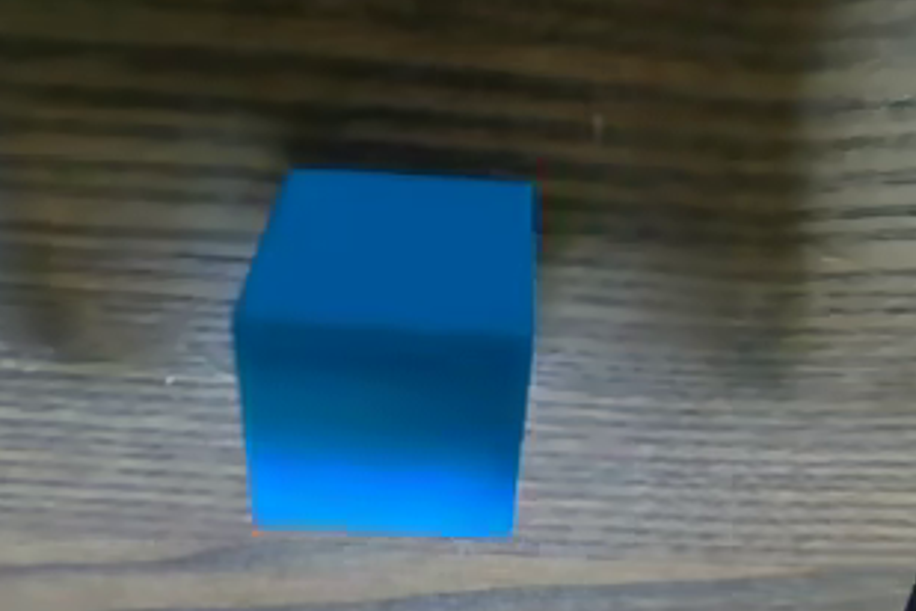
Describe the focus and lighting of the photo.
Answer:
The photo is soft and slightly blurry, with uneven lighting and dark shadows toward the top.
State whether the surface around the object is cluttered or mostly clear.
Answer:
The surface around the object is mostly clear.
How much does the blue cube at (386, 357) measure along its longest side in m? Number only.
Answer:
0.036
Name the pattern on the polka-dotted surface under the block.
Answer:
It isn't polka-dotted; it has a streaky wood grain.
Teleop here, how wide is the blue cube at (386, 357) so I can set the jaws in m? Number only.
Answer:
0.025
